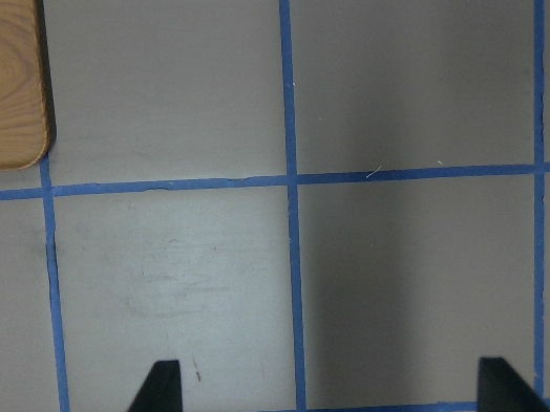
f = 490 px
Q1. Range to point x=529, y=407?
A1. 11.6 cm

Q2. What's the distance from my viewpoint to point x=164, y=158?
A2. 47.9 cm

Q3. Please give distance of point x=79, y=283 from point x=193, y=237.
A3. 12.5 cm

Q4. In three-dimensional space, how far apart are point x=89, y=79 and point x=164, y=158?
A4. 10.5 cm

